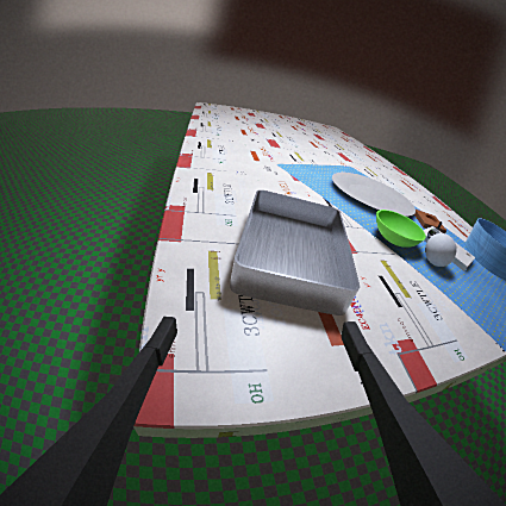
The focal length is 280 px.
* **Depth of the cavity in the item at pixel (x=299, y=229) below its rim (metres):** 0.035 metres
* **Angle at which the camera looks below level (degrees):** 36 deg
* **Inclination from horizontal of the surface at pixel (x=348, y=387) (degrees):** 0 deg
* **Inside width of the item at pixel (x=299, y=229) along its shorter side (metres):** 0.127 metres
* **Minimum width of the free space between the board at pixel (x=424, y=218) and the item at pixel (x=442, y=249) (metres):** 0.089 metres
